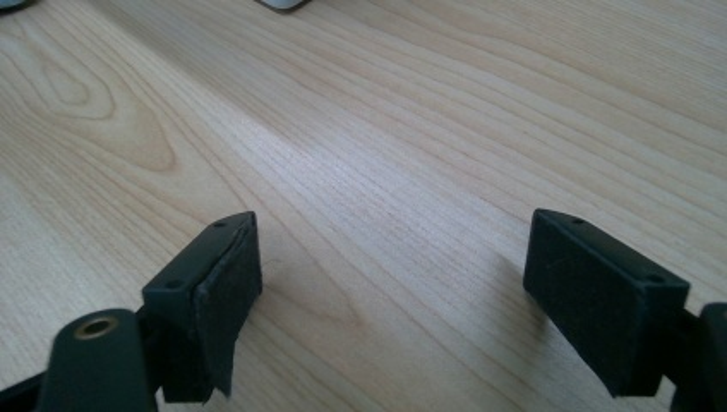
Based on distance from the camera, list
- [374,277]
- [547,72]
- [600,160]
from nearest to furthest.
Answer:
1. [374,277]
2. [600,160]
3. [547,72]

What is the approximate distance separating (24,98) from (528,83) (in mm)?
199

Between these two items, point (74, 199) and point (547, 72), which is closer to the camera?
point (74, 199)

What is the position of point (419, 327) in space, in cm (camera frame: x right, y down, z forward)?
(1.6, 3.4, 10.5)

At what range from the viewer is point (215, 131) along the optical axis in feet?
0.450

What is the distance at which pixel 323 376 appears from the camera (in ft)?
0.324

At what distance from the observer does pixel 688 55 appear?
159mm

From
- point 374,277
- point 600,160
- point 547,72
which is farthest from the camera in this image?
point 547,72

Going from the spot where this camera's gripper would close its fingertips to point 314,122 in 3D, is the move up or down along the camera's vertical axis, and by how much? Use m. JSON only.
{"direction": "up", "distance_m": 0.040}

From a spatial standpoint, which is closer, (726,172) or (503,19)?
(726,172)

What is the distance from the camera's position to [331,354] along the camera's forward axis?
0.101 m

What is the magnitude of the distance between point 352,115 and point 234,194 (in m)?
0.052

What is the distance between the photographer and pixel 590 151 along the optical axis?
0.134m

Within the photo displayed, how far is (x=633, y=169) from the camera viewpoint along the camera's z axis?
131mm

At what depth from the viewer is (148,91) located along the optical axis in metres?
0.146

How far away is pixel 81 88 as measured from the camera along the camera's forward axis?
0.147 meters

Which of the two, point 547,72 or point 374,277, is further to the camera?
point 547,72

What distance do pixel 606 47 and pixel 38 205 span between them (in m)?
0.228

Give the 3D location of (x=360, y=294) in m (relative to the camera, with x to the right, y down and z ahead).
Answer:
(0.000, 0.026, 0.109)

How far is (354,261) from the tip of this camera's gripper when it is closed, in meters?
0.014

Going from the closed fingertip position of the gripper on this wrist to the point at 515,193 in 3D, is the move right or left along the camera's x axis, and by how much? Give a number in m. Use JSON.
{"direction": "right", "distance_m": 0.043}

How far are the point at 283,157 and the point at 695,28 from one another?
0.193 metres

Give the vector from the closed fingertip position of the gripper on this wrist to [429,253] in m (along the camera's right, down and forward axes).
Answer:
(0.012, 0.006, 0.003)

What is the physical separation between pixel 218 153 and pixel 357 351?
0.083 m

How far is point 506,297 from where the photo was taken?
11.0 centimetres

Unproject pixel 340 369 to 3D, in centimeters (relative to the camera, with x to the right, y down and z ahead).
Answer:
(-0.6, 4.4, 10.0)

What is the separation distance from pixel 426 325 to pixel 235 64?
0.414 feet
